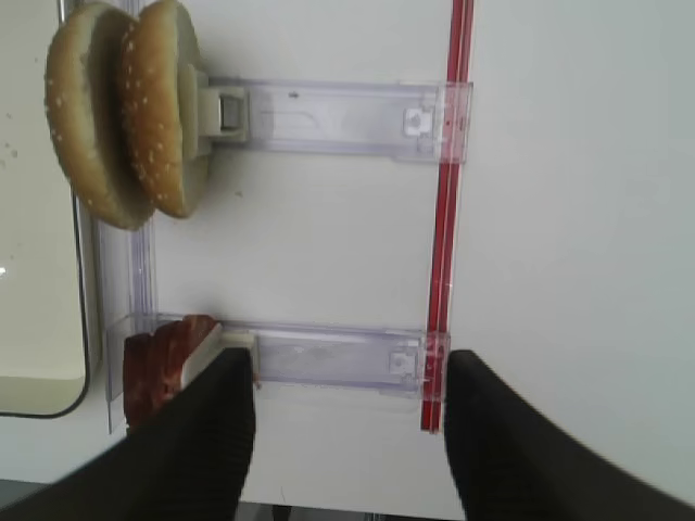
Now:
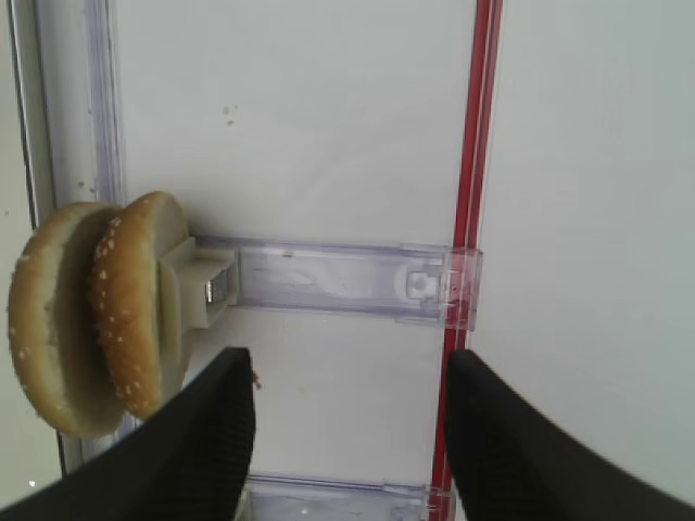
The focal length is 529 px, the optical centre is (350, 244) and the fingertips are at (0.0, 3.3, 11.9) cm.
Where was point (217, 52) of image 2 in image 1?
out of view
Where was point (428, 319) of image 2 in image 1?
[423, 156]
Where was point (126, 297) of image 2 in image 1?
[152, 59]
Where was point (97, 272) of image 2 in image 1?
[124, 51]
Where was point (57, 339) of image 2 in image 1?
[90, 91]
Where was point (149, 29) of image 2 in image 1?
out of view
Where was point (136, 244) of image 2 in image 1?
[160, 15]
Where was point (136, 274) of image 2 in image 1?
[160, 35]
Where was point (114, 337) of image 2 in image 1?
[139, 102]
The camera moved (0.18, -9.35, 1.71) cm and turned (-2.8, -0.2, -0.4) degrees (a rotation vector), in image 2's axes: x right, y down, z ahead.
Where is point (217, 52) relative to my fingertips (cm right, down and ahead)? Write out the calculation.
In image 1: out of view, so can't triangulate
Depth by eye ≈ 22.7 cm
Right of the camera = (x − centre x) × depth ÷ focal length = (217 − 350) × 22.7 ÷ 529 = -5.7 cm
Down from the camera = (y − centre y) × depth ÷ focal length = (52 − 244) × 22.7 ÷ 529 = -8.2 cm
From the fingertips = (right, down, depth) − fingertips = (-5.7, -8.2, 22.7) − (0.0, 3.3, 11.9) = (-5.7, -11.5, 10.8) cm
Between the fingers? no
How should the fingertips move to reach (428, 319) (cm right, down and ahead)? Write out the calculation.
In image 1: (423, 156)
Lens distortion: small
With the camera's turn undone = (423, 156) rotated by (2.8, 0.2, 0.4) degrees = (426, 130)
Disparity in y = 130 − 319 = -189 px
Pixels from centre = 130 − 244 = -114 px
Depth = (focal length × move down − pixels from centre × move ahead) ÷ disparity = (529 × (-9.35) − (-114) × 1.71) ÷ (-189) = (-4946.15 − (-194.94)) ÷ (-189) = -4751.21 ÷ (-189) = 25.1 cm
Right of the camera = (x − centre x) × depth ÷ focal length = (428 − 350) × 25.1 ÷ 529 = 3.7 cm
Down from the camera = (y − centre y) × depth ÷ focal length = (319 − 244) × 25.1 ÷ 529 = 3.6 cm
From the fingertips = (right, down, depth) − fingertips = (3.7, 3.6, 25.1) − (0.0, 3.3, 11.9) = (3.7, 0.3, 13.2) cm
Between the fingers? no
